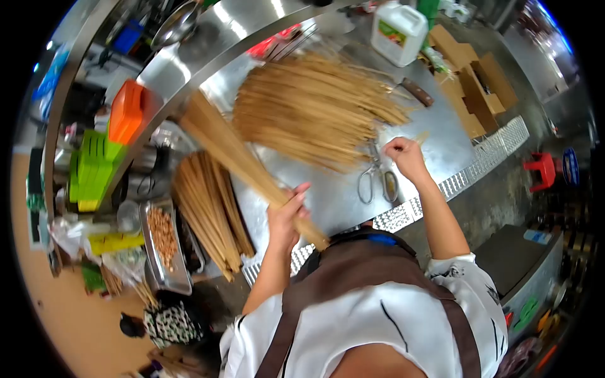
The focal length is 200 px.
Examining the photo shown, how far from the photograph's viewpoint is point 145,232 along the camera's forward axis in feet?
2.11

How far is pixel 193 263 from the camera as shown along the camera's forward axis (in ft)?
2.08

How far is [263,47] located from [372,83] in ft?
1.35

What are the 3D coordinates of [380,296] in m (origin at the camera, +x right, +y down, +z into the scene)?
(0.094, 0.135, 0.209)

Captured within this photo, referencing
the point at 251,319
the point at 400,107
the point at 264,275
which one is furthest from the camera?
the point at 400,107

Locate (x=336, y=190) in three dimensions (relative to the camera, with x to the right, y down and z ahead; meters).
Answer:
(0.086, 0.001, 0.549)

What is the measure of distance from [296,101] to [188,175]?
441 mm

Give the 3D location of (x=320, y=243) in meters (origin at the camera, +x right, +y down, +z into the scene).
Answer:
(0.026, 0.104, 0.371)

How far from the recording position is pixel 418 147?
0.35 metres

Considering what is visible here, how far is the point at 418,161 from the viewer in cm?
34.1

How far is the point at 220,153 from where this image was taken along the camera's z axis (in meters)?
0.34

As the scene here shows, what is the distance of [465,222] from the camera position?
1.22 m

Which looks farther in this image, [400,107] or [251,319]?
[400,107]

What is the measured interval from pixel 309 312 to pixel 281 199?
20.7 cm

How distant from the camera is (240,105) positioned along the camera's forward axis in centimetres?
58.2

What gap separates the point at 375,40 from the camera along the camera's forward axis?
45.6cm

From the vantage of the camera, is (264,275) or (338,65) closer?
(264,275)

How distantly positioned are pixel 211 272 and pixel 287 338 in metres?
0.61

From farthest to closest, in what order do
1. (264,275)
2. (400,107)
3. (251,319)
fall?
(400,107)
(264,275)
(251,319)

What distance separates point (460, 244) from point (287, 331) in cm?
36.3

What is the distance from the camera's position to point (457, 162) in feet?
1.52

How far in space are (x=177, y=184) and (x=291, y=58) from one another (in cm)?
62.3

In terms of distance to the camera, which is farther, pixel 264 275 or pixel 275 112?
pixel 275 112
